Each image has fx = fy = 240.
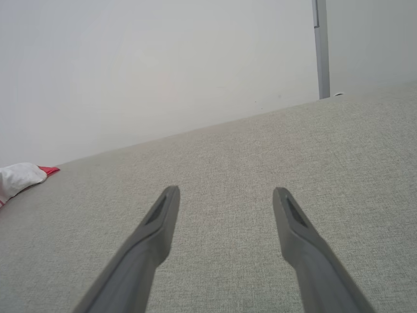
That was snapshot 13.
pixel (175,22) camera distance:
563 mm
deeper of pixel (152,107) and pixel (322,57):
pixel (152,107)
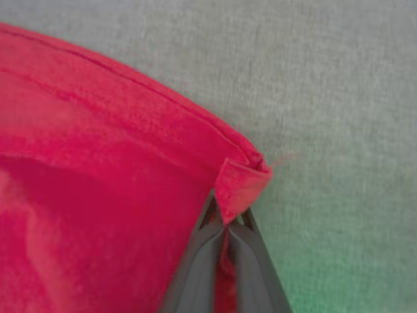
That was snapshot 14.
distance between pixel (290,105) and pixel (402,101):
68 mm
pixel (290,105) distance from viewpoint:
132 mm
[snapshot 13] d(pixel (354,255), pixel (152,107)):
618 mm
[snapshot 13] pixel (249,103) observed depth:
662 mm
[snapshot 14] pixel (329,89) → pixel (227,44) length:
66 mm
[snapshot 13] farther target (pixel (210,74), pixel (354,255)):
pixel (210,74)
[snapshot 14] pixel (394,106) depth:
131 mm
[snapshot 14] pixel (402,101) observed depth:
131 mm
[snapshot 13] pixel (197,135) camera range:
442 mm
